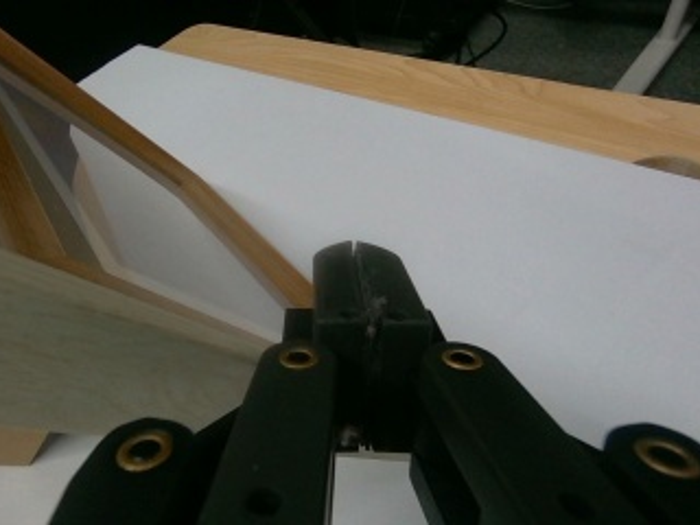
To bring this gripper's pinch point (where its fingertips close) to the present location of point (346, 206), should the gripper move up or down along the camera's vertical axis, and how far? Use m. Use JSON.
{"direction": "up", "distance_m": 0.043}

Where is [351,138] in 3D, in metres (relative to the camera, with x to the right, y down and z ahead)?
(0.000, -0.092, 0.356)

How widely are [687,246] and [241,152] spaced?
29.0cm

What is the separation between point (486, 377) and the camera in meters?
0.07

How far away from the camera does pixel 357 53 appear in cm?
47.3

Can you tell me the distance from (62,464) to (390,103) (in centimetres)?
34.9

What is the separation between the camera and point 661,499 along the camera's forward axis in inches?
2.11

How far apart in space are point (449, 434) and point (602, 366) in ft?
0.61

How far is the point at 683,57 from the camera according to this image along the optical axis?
4.492 feet

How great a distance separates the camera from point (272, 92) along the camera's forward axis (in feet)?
1.37

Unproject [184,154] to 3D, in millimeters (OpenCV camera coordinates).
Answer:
(-136, -89, 379)

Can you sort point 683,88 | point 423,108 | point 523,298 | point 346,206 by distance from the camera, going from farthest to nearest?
point 683,88 → point 423,108 → point 346,206 → point 523,298

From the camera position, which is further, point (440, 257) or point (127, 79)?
point (127, 79)

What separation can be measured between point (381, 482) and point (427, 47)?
60.84 inches

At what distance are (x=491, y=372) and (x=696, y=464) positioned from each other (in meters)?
0.02

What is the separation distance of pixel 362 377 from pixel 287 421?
0.081 ft

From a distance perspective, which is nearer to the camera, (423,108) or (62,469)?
(62,469)

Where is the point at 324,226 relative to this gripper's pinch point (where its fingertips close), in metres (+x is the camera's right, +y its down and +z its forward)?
(-0.015, -0.029, 0.190)

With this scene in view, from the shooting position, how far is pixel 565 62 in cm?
143.7

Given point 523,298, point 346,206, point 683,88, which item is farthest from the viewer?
point 683,88

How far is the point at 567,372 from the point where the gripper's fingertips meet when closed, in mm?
153

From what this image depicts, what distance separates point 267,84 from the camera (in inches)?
16.89

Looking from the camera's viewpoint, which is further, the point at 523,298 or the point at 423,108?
the point at 423,108

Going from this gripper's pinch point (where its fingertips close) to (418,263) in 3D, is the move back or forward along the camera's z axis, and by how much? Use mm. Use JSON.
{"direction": "forward", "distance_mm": 160}

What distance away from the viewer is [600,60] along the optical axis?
1.42 meters

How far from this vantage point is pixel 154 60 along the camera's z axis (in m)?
0.50

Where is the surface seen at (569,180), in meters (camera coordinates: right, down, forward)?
(0.131, -0.049, 0.298)
